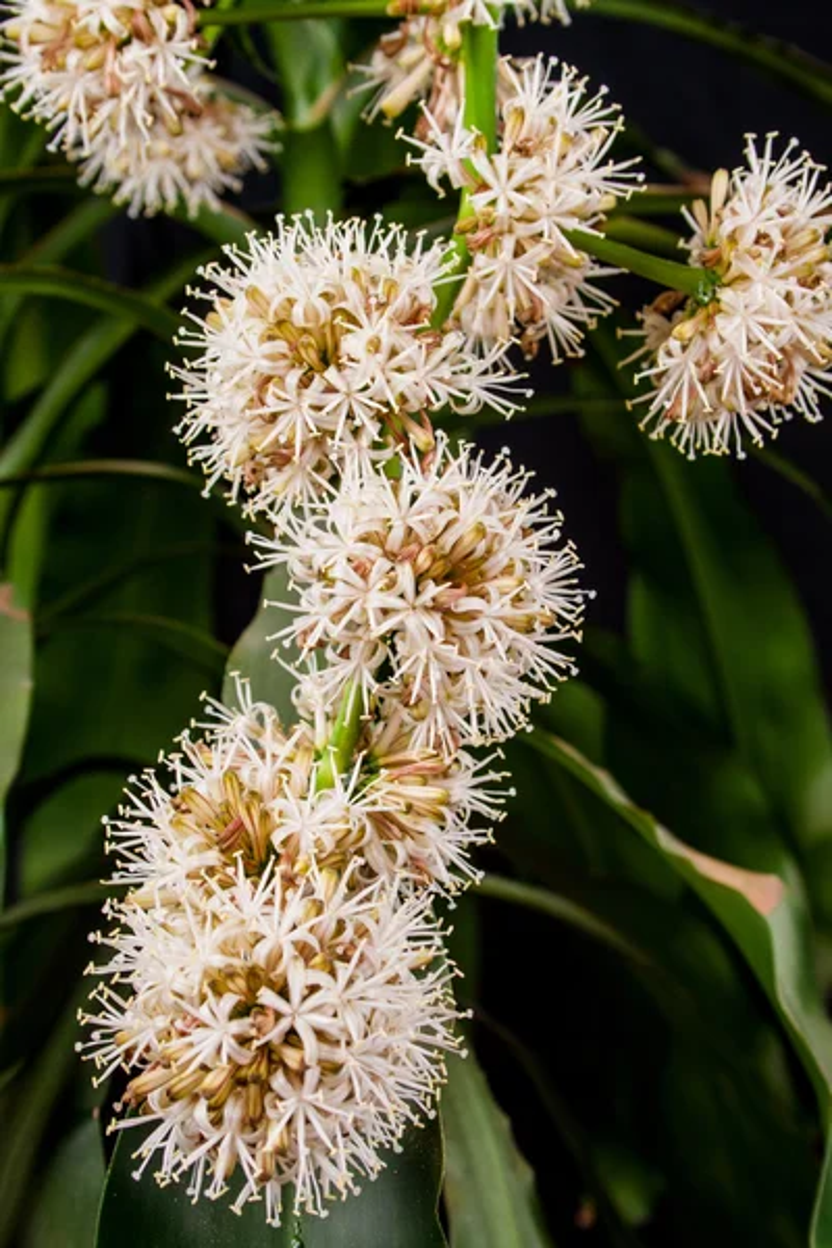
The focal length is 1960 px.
- Am I right that the spiky flower ball at pixel (271, 1032) is closer to the camera than the green stem at pixel (483, 125), or not?
- yes
- Estimate the distance that separates the dracaena flower at pixel (296, 812) and the spiky flower ball at pixel (271, 1032). (Unit: cm)
- It comes to 3.1 cm.
- What depth does the camera see the white flower cluster at pixel (377, 743) at (cm)?
- 28.2 cm, roughly.
- How far does the dracaena flower at pixel (296, 812) lie from the point of view of this shot (cm)?
- Depth: 26.6 cm.
- Depth of the spot at pixel (356, 302) from the viewer (cm)?
- Somewhere near 28.1 cm.
- What's the camera depth reading for the spot at pixel (240, 793) (cm)?
- 27.3 cm or so.
